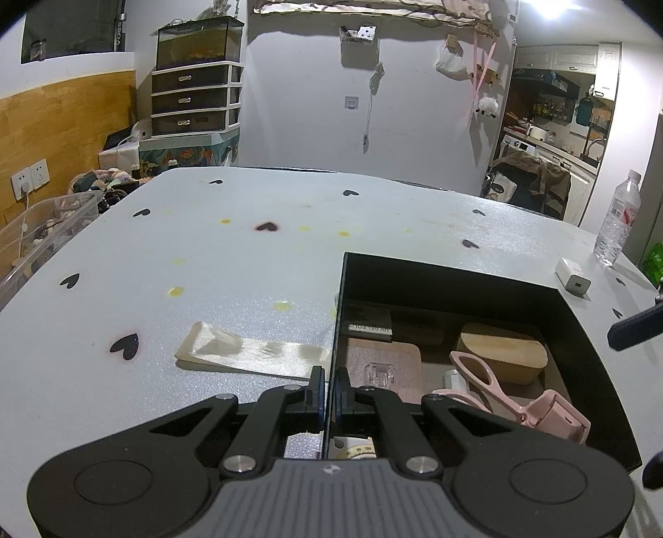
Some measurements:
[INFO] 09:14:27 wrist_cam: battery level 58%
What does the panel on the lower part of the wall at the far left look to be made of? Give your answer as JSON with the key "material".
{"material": "wood"}
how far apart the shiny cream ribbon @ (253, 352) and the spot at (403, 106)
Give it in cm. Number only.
125.7
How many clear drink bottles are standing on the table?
Just one
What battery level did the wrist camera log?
58%
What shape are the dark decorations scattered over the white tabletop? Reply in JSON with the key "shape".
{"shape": "heart"}
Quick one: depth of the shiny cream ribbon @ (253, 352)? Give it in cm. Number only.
22.9
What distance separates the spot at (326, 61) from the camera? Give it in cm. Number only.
97.4
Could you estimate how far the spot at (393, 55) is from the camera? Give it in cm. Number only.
93.5
